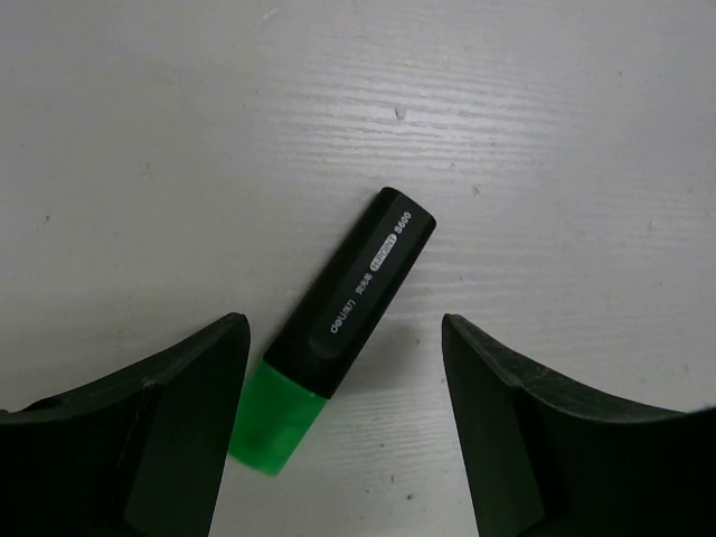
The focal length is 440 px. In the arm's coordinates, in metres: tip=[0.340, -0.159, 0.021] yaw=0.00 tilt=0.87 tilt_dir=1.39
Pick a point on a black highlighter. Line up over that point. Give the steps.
Black highlighter: at (356, 297)
Going straight down, the gripper lands at: (344, 322)
Error right in the picture ≈ 0.004 m
Error up in the picture ≈ 0.009 m
Picture right, in the arm's axes = (cos(yaw), sin(yaw)) = (cos(0.00), sin(0.00)) = (1.000, 0.000)
Picture up, in the arm's axes = (-sin(yaw), cos(yaw)) = (0.000, 1.000)
Move = error right × picture right + error up × picture up = 0.004 × (1.000, 0.000) + 0.009 × (0.000, 1.000) = (0.004, 0.009) m
Target = tip + move = (0.340, -0.159) + (0.004, 0.009) = (0.344, -0.150) m
Length of the move = √(0.004² + 0.009²) = 0.010 m
Lined up to begin with (within 0.02 m)? 0.010 < 0.02, so yes
